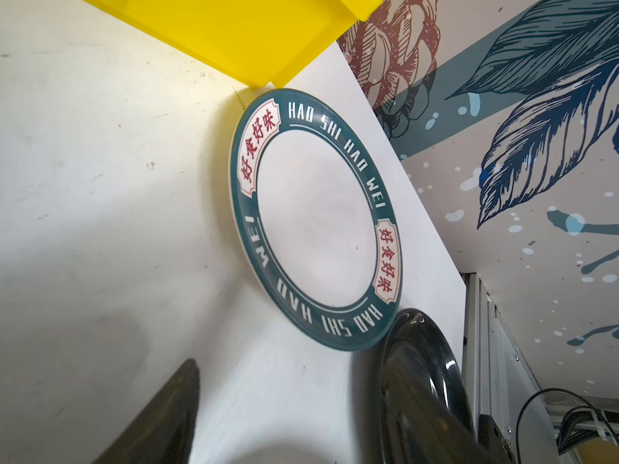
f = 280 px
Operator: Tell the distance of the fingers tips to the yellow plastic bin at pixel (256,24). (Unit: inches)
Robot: The fingertips are 7 in from the yellow plastic bin at pixel (256,24).
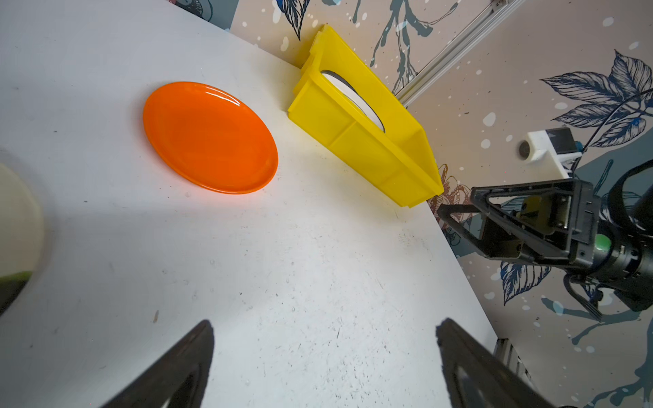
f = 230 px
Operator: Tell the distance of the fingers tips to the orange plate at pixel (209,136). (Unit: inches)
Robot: The fingertips are 10 in from the orange plate at pixel (209,136).
